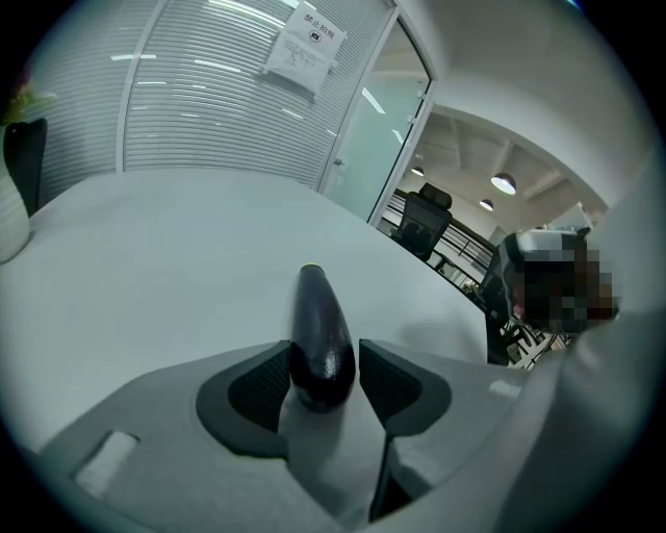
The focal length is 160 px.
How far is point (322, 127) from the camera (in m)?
0.769
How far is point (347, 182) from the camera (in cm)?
198.2
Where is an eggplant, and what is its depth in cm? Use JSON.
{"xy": [317, 324], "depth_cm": 10.3}
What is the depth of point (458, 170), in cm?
380.5
